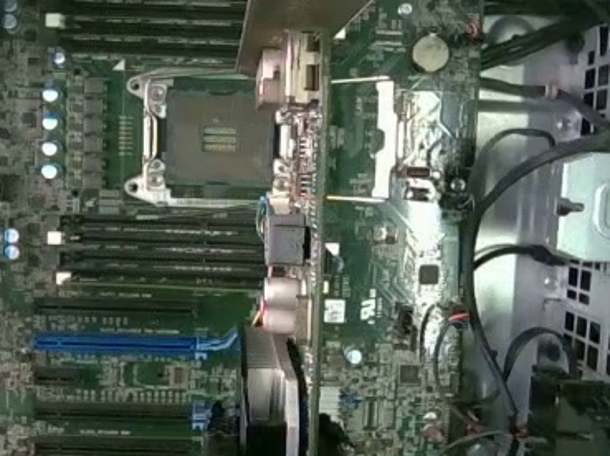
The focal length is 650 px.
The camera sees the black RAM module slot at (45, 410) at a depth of 37 cm.
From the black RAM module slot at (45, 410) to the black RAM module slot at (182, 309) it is 10 cm.
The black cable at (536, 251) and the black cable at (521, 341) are 6 cm apart.
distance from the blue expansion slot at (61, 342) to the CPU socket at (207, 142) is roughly 14 cm
